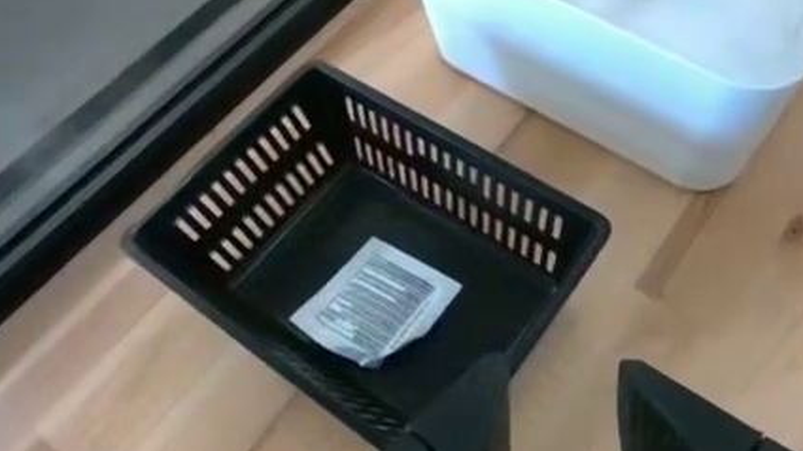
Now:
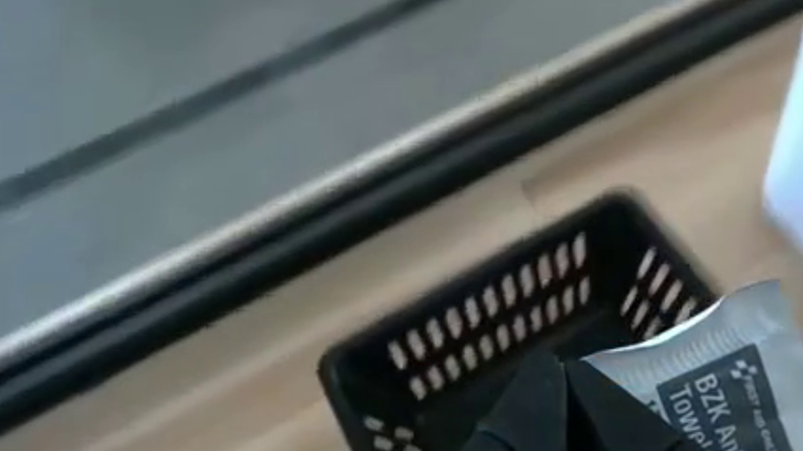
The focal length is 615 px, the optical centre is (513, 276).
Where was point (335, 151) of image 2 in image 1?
hidden
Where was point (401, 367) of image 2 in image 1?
[196, 239]
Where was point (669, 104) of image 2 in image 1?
[358, 14]
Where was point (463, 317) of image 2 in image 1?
[230, 188]
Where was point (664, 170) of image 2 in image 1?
[367, 61]
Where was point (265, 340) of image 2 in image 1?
[89, 288]
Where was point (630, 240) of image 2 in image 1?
[333, 100]
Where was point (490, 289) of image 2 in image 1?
[241, 162]
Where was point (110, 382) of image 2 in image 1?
out of view
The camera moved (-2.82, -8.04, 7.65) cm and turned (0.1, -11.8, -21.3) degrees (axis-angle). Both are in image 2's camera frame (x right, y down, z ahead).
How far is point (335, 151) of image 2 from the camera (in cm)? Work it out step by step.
In image 1: hidden, so can't triangulate
Depth by eye ~ 138.5 cm
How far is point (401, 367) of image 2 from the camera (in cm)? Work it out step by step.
In image 1: (196, 239)
Lens distortion: small
With the camera's turn undone = (196, 239) rotated by (-0.1, 11.8, 21.3) degrees = (372, 161)
Disparity in y = 161 - 367 = -206 px
Pixels from centre = 161 - 276 = -115 px
Depth = (focal length * move down - pixels from centre * move ahead) / disparity = (615 * (-8.04) - (-115) * 7.65) / (-206) = (-4944.6 - (-879.75)) / (-206) = -4064.85 / (-206) = 19.7 cm
